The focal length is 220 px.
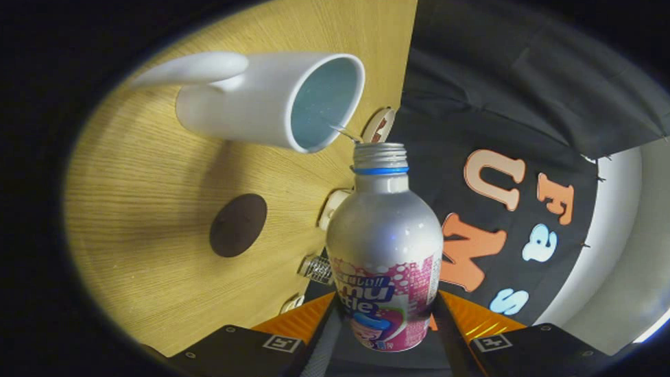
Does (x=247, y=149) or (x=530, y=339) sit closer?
(x=530, y=339)

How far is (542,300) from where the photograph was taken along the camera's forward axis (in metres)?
0.487

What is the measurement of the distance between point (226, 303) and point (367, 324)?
12.17 inches

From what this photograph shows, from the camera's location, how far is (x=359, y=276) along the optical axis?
0.105 metres

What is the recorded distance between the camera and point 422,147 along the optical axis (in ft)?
2.662

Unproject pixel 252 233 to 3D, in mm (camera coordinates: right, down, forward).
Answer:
(-135, 77, 330)

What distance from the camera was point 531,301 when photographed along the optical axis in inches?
20.28

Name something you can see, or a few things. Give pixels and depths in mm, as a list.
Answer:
- silver bottle (383, 247): 98 mm
- dark round coaster (238, 225): 288 mm

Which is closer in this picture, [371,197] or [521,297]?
[371,197]

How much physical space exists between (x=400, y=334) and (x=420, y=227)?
88 millimetres

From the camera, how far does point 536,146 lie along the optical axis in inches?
24.61

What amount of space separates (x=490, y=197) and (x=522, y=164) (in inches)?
8.93

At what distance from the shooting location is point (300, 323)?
97mm

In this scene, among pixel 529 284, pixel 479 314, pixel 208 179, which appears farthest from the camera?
pixel 529 284

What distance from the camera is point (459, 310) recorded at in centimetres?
9.3

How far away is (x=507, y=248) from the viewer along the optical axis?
624 millimetres

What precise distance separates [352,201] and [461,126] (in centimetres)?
88.6

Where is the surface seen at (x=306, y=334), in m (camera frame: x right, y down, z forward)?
(-0.019, 0.080, 0.086)
